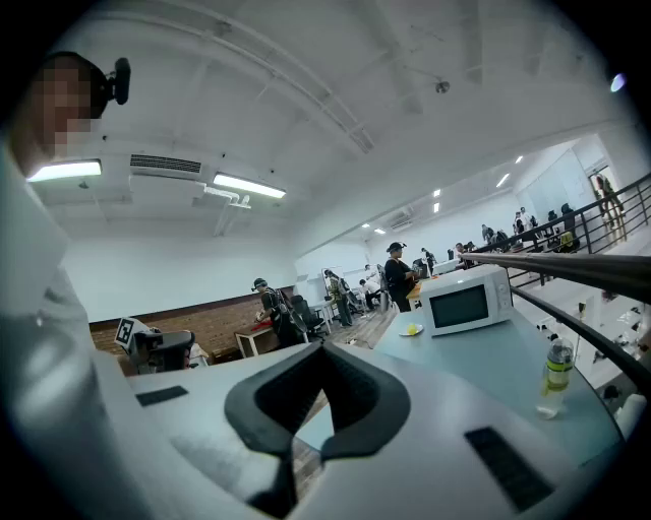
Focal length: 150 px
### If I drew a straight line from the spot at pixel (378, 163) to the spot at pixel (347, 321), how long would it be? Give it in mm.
3675 millimeters

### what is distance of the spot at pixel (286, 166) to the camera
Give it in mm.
2483 millimeters

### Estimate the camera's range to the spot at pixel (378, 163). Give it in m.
2.495 meters

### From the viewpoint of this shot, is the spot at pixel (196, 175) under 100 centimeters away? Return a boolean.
False

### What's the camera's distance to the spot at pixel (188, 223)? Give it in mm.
2378 millimeters

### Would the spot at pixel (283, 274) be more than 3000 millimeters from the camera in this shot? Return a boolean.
True

